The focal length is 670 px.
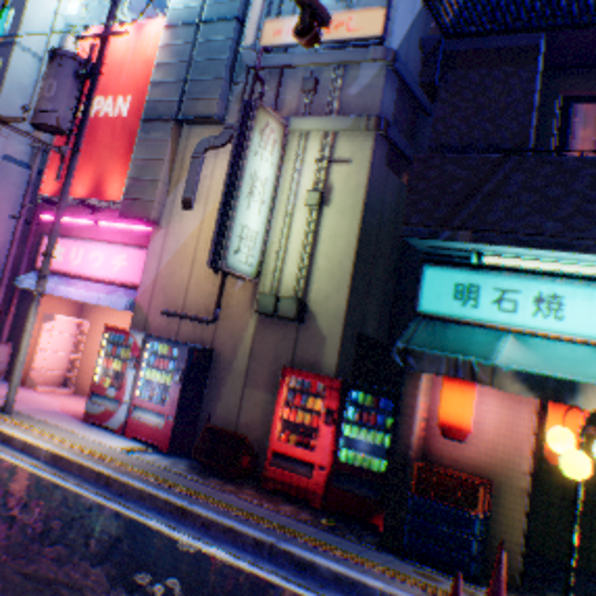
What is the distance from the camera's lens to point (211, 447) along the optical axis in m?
12.9

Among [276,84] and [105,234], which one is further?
[105,234]

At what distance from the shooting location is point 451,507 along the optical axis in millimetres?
9979

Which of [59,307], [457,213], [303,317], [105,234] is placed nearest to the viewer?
[457,213]

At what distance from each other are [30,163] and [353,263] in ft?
32.0

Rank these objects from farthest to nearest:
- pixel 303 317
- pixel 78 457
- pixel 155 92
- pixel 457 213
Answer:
pixel 155 92, pixel 303 317, pixel 78 457, pixel 457 213

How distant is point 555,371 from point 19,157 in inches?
545

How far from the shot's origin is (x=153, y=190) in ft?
48.8

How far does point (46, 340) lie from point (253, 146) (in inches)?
352

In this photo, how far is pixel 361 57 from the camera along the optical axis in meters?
13.3

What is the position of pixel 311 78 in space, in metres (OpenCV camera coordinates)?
(0.27, -4.72, 13.94)

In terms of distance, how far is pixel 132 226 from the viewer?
637 inches

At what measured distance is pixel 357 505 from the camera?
11473mm

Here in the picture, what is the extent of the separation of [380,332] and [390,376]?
3.25 feet

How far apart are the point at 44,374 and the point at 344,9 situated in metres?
12.2

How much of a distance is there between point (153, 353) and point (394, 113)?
7.24m

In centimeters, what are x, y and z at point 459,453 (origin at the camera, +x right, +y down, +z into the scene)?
(221, 214, 1077)

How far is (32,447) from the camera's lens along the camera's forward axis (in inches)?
428

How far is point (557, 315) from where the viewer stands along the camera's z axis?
9.76m

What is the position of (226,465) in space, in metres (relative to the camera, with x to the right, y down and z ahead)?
(-1.35, 2.83, 12.18)

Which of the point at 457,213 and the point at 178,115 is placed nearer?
the point at 457,213

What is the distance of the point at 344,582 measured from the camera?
28.0 ft

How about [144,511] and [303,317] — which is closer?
[144,511]
